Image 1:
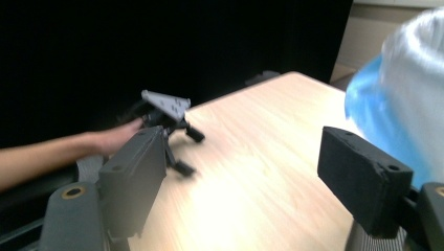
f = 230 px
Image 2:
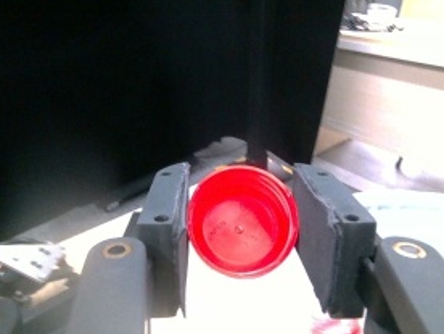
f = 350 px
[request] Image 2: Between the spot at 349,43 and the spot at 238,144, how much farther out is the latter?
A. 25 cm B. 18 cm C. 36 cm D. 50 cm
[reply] D.
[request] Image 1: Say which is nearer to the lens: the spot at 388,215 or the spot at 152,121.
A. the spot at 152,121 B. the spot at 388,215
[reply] B.
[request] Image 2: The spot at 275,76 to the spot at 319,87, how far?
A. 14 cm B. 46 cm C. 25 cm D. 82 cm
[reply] C.
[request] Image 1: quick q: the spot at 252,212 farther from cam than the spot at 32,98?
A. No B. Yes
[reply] A.
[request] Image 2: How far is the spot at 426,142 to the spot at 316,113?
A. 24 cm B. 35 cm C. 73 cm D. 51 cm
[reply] D.
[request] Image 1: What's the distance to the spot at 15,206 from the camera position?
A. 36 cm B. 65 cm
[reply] A.
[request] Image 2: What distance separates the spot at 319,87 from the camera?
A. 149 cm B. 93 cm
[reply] A.
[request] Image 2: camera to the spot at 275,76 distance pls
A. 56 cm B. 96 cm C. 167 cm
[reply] C.
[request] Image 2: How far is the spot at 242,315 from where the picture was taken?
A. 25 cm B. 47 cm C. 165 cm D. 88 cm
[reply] B.
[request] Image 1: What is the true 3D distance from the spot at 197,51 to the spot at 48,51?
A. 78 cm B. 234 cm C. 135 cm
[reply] A.
